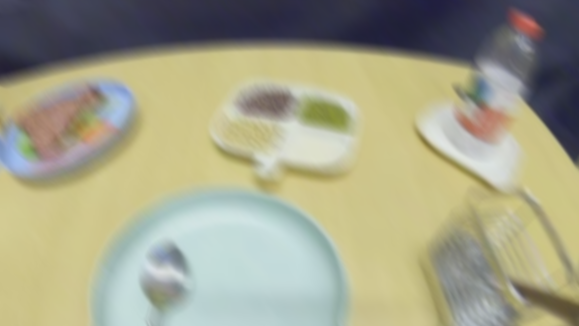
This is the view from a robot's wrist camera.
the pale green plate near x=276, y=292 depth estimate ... 27.4 centimeters
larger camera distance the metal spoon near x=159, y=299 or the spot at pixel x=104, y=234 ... The spot at pixel x=104, y=234
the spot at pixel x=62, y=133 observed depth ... 40.9 centimeters
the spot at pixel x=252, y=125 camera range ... 43.9 centimeters
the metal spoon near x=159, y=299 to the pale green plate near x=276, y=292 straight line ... 9.6 centimeters
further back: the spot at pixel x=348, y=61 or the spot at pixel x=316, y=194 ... The spot at pixel x=348, y=61
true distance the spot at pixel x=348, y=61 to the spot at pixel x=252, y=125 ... 30.3 centimeters
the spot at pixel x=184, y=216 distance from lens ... 32.3 centimeters
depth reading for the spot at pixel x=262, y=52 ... 65.3 centimeters
